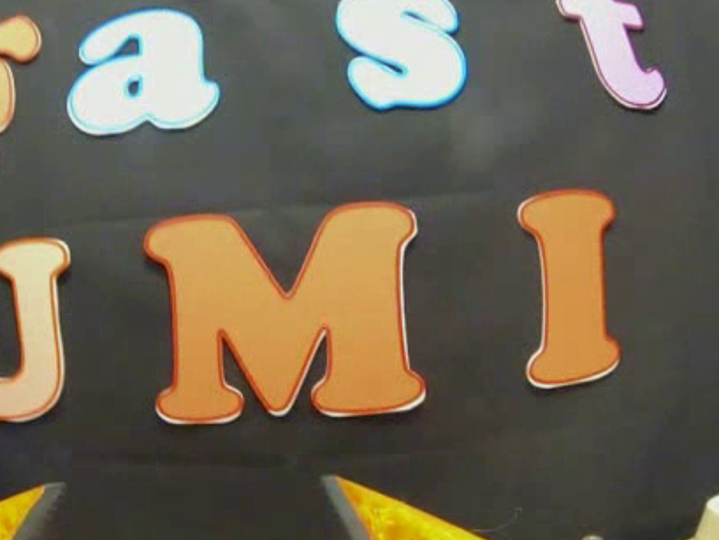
> Under 50 centimeters from the camera, pixel (537, 361)?
Options: No | Yes
No
> Would you say pixel (501, 71) lies more than 54 centimeters from where the camera is?
Options: Yes | No
Yes
> Does pixel (464, 454) or pixel (14, 532) sit farther from the camera?
Options: pixel (14, 532) | pixel (464, 454)
pixel (464, 454)
> Determine whether pixel (429, 364) is located at a distance greater than 30 centimeters from the camera.
Options: Yes | No
Yes
